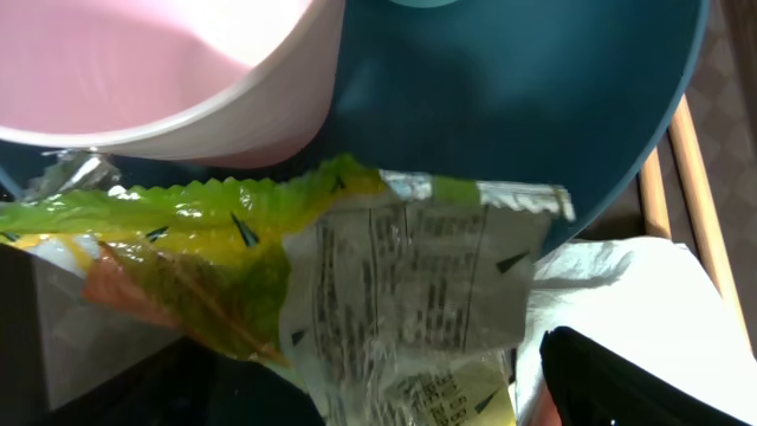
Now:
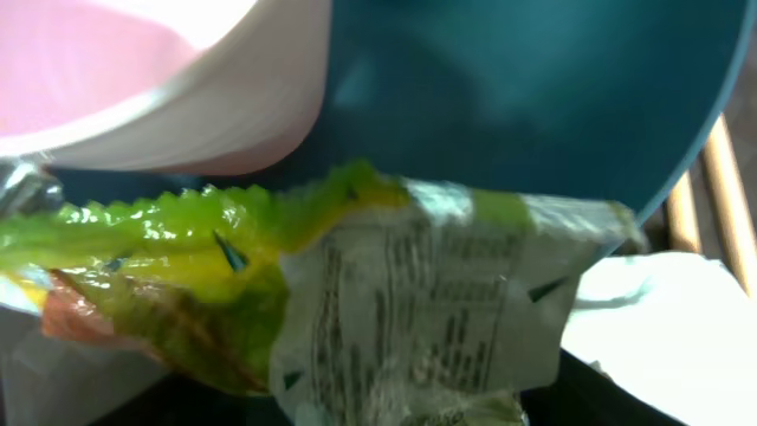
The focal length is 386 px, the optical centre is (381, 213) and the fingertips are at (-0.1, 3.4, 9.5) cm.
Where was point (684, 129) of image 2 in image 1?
[651, 121]
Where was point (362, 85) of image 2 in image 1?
[366, 87]
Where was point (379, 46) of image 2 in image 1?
[380, 53]
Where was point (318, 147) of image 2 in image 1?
[326, 144]
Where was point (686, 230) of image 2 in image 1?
[658, 216]
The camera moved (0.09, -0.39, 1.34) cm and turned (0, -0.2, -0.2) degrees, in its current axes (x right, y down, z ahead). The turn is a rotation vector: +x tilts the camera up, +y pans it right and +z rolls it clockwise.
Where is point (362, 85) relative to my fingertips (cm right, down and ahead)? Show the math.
Same point in image 1: (366, 87)
Lens distortion: small
With the camera's turn undone = (366, 87) rotated by (0, 0.2, 0.2) degrees = (368, 87)
Parallax in x = 368 - 362 = 6 px, too small to triangulate
Depth by eye ≈ 12.9 cm
Right of the camera = (x - centre x) × depth / focal length = (362 - 381) × 12.9 / 386 = -0.6 cm
Down from the camera = (y - centre y) × depth / focal length = (85 - 213) × 12.9 / 386 = -4.3 cm
From the fingertips = (right, down, depth) - fingertips = (-0.6, -4.3, 12.9) - (-0.1, 3.4, 9.5) = (-0.5, -7.7, 3.4) cm
Would the fingertips close on that exact spot? no
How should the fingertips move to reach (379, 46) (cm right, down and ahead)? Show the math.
Same point in image 1: (380, 53)
Lens distortion: small
With the camera's turn undone = (380, 53) rotated by (0, 0.2, 0.2) degrees = (382, 53)
Parallax in y = 53 - 46 = 7 px, too small to triangulate
Depth by eye ≈ 13.0 cm
Right of the camera = (x - centre x) × depth / focal length = (379 - 381) × 13.0 / 386 = -0.1 cm
Down from the camera = (y - centre y) × depth / focal length = (46 - 213) × 13.0 / 386 = -5.6 cm
From the fingertips = (right, down, depth) - fingertips = (-0.1, -5.6, 13.0) - (-0.1, 3.4, 9.5) = (0.0, -9.0, 3.5) cm
Would the fingertips close on that exact spot? no
